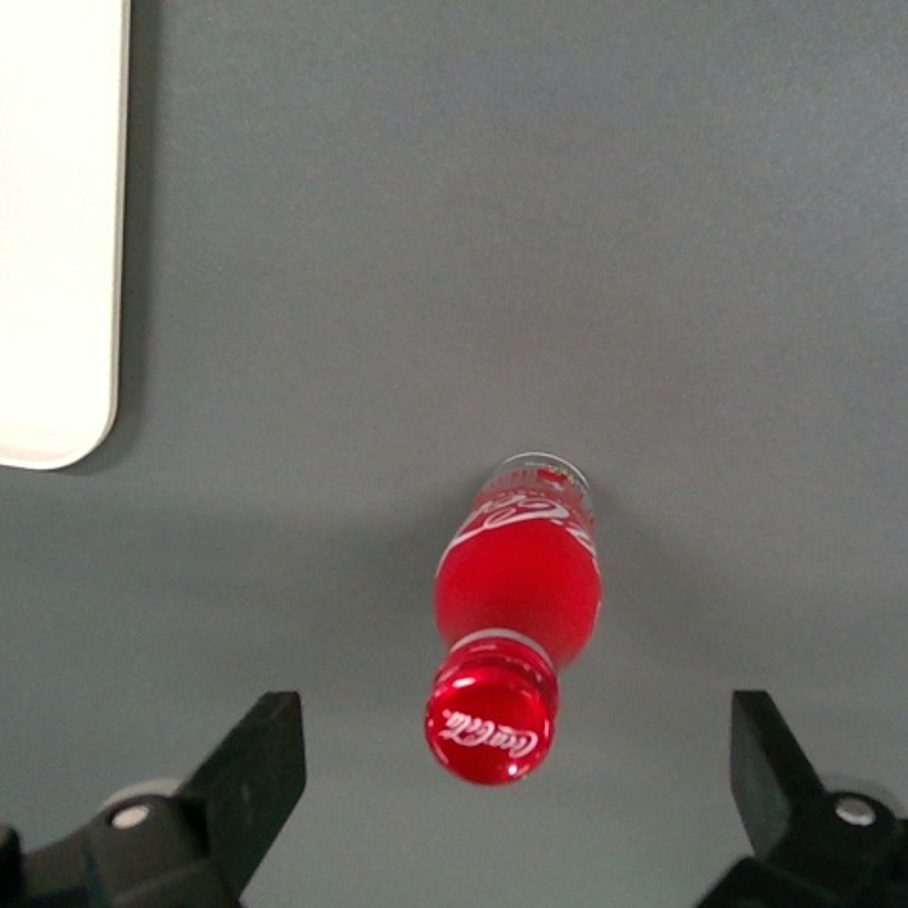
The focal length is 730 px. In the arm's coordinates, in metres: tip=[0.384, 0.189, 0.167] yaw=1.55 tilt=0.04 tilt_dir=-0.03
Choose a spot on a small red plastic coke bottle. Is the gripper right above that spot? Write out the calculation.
Small red plastic coke bottle: pixel (519, 581)
Going straight down, the gripper lands at: (509, 705)
Error right in the image ~ 0.000 m
Error up in the image ~ 0.010 m
Image right, in the arm's axes = (cos(yaw), sin(yaw)) = (cos(1.55), sin(1.55)) = (0.021, 1.000)
Image up, in the arm's axes = (-sin(yaw), cos(yaw)) = (-1.000, 0.021)
Move = error right * image right + error up * image up = 0.000 * (0.021, 1.000) + 0.010 * (-1.000, 0.021) = (-0.010, 0.000) m
Goal = tip + move = (0.384, 0.189) + (-0.010, 0.000) = (0.374, 0.189) m
Length of the move = sqrt((-0.010)**2 + 0.000**2) = 0.010 m
Lined up (within 0.02 m)? 0.010 < 0.02, so yes
